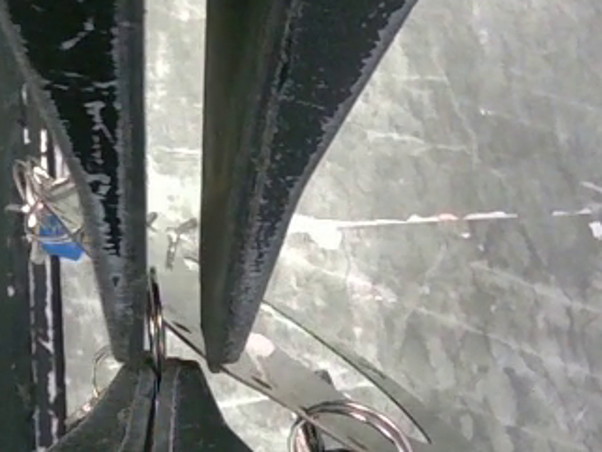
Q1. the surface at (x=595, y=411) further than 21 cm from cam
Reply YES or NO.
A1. YES

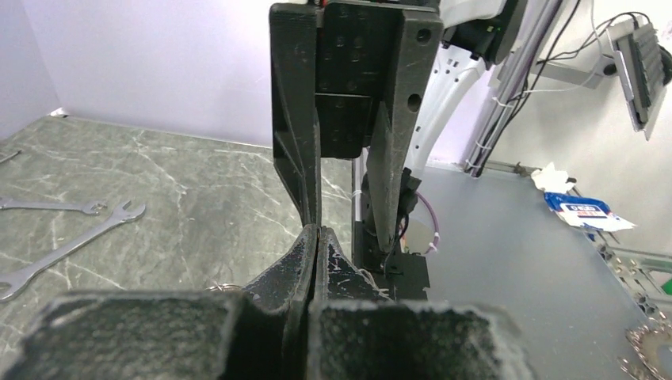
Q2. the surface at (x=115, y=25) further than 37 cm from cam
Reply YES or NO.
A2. YES

